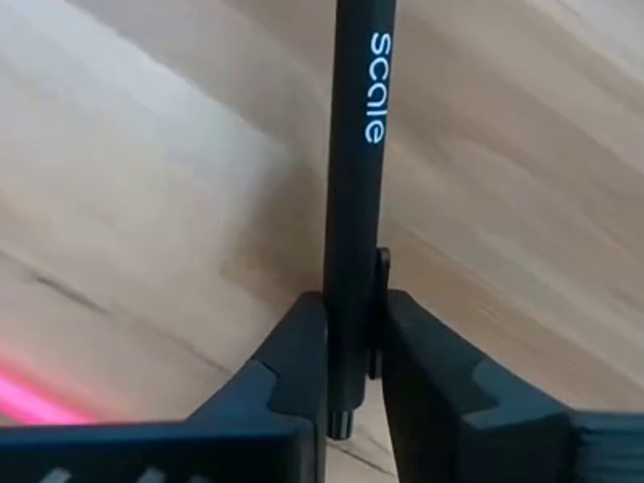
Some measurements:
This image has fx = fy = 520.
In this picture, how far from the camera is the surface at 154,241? 12.0 centimetres
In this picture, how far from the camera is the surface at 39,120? 11.5 centimetres
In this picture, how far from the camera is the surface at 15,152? 11.7 centimetres
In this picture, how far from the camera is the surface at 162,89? 11.2 centimetres
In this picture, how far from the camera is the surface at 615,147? 10.9 centimetres
